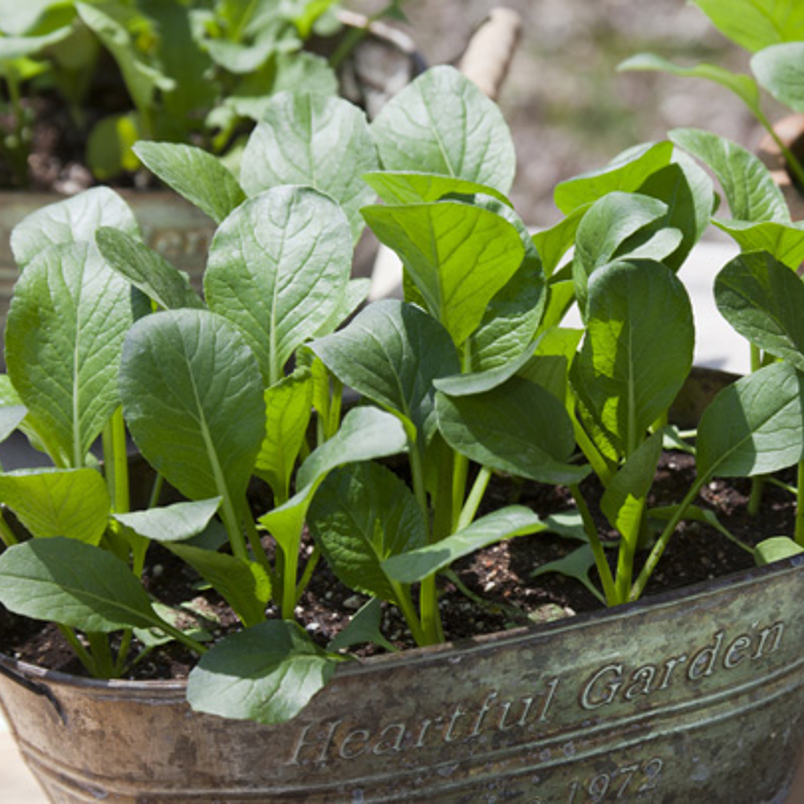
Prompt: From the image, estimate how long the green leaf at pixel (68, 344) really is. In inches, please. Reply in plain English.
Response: The real-world length of the green leaf at pixel (68, 344) comes to approximately 2.6 inches.

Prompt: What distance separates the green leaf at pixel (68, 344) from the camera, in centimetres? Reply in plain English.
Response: The green leaf at pixel (68, 344) appears at a camera distance of 70.8 centimetres.

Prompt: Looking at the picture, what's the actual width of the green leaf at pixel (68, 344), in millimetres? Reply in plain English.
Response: Width-wise, the green leaf at pixel (68, 344) comes in at 35 millimetres.

